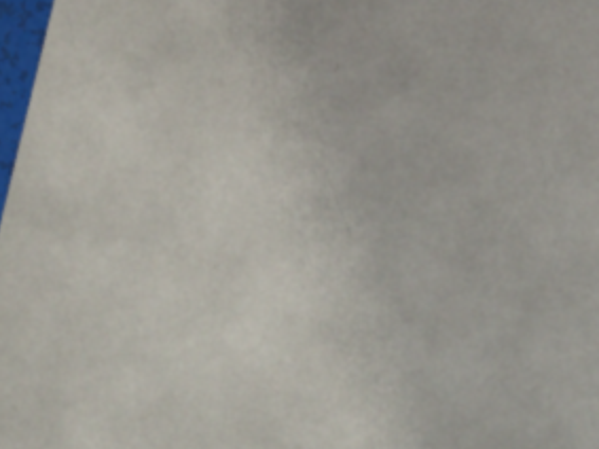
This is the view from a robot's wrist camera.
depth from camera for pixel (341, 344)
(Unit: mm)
The depth is 373 millimetres.
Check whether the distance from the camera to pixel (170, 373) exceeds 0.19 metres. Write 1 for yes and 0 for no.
1
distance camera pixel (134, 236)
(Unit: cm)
I'd estimate 38.3 centimetres.
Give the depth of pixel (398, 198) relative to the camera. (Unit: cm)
37.0 centimetres.
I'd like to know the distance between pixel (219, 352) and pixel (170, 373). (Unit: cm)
~2.3 centimetres
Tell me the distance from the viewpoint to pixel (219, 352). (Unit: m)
That's 0.379 metres.
